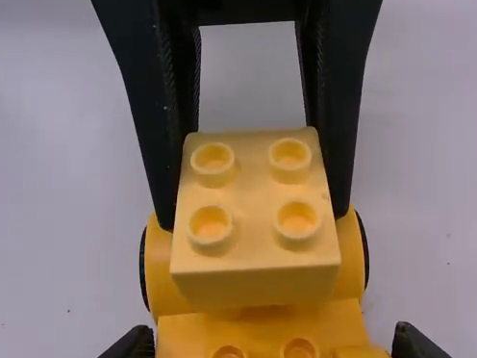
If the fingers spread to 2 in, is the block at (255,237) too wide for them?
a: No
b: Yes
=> a: No
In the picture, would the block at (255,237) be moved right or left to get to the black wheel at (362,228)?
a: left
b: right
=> b: right
